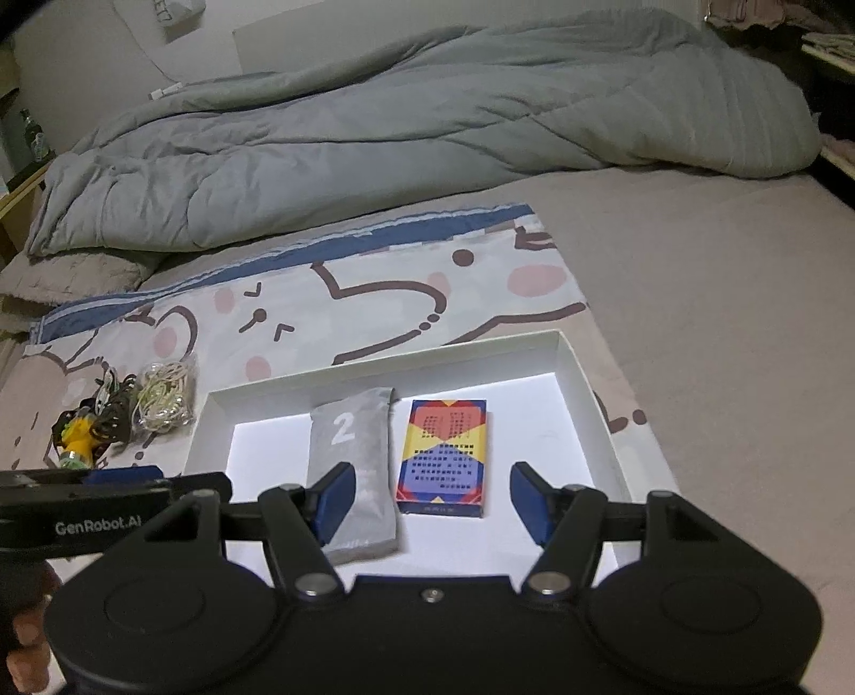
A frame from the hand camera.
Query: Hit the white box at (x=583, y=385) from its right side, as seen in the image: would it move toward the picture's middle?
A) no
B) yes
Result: B
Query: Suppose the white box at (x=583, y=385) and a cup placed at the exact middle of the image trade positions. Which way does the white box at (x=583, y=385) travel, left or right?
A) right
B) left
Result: B
